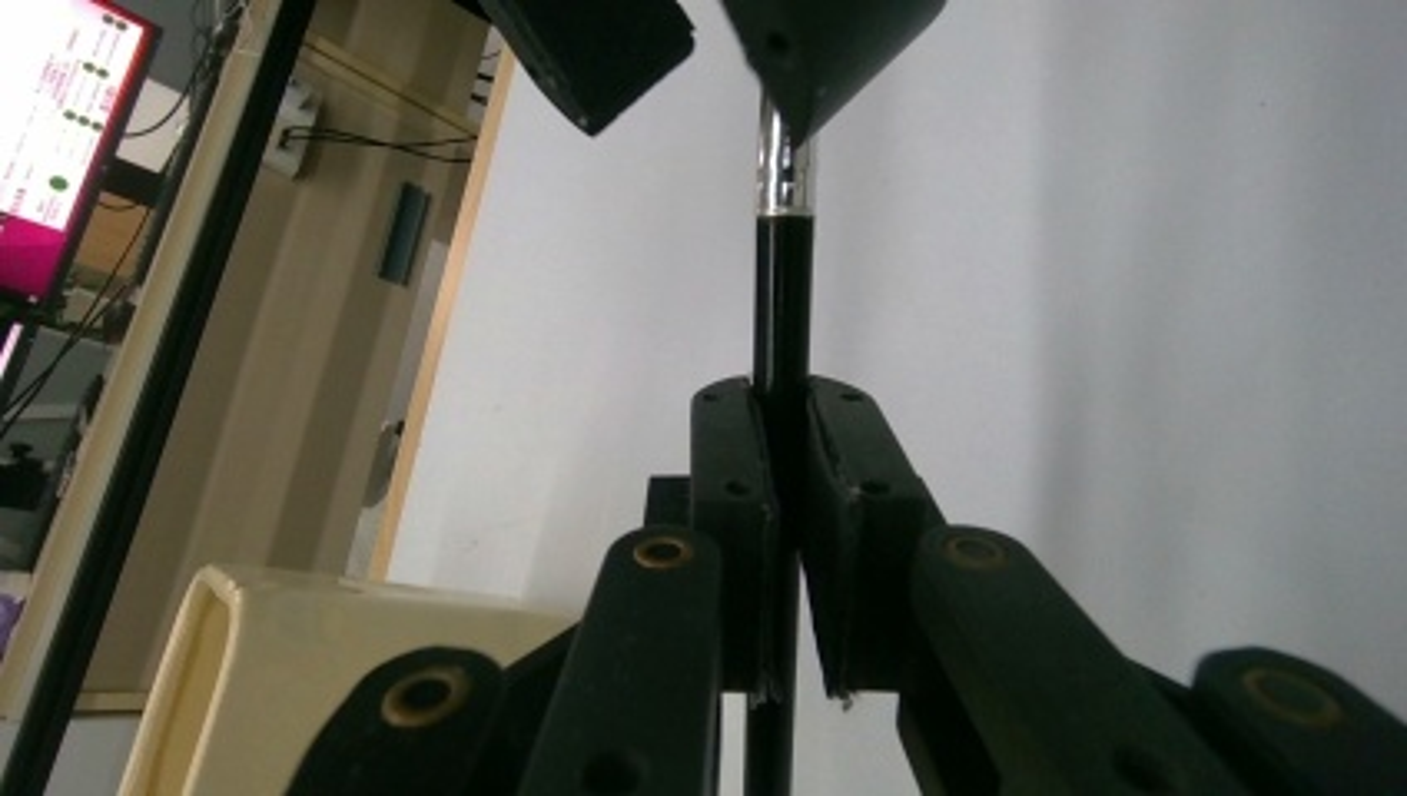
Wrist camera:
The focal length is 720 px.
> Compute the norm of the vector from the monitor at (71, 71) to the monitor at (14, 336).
509 mm
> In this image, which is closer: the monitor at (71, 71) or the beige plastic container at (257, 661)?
The beige plastic container
